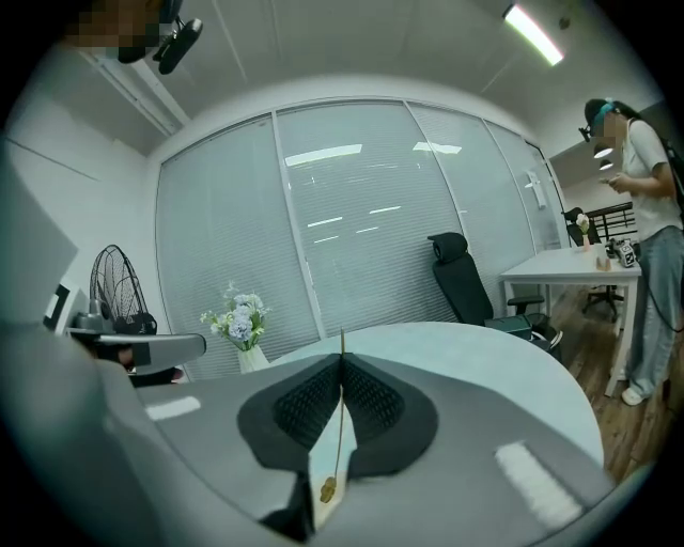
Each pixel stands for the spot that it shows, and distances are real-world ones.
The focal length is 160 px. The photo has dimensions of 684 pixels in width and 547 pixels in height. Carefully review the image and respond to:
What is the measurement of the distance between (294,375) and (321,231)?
2.821 feet

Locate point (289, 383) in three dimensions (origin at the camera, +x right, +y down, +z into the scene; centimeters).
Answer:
(-2.5, 5.2, 6.7)

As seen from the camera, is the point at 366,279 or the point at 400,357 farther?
the point at 366,279

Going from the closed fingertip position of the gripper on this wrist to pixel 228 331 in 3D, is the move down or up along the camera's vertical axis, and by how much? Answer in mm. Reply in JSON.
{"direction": "down", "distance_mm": 49}

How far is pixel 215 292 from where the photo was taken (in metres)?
0.83

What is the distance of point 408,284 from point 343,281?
38.4 cm

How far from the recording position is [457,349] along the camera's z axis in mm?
415

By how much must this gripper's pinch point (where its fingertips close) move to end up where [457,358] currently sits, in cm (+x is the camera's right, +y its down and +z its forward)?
(34.3, 19.0, 27.1)

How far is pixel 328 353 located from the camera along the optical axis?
25.86 inches

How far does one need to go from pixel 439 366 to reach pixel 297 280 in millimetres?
749

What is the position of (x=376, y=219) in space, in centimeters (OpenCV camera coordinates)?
(20.5, -31.8, 90.0)

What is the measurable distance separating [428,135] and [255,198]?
53.34 inches

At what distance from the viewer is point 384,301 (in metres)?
0.89

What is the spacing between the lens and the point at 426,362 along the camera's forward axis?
1.359ft

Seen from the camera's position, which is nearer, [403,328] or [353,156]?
[403,328]

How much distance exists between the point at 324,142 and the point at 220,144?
796mm

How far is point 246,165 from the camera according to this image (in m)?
0.86

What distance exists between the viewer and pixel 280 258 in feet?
2.84

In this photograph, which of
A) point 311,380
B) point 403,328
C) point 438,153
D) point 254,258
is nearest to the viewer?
point 311,380

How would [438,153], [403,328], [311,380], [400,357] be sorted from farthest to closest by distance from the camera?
[438,153]
[403,328]
[400,357]
[311,380]

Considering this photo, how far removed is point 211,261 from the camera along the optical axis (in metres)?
0.83

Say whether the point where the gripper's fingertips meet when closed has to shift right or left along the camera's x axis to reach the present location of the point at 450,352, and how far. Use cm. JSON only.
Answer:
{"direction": "right", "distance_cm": 34.6}

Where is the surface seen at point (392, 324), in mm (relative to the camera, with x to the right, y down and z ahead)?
(268, 261, 804)

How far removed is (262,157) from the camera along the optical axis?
0.87 meters

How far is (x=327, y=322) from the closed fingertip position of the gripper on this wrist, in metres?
0.80

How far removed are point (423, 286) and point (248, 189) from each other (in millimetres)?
1230

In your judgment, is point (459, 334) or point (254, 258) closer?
point (459, 334)
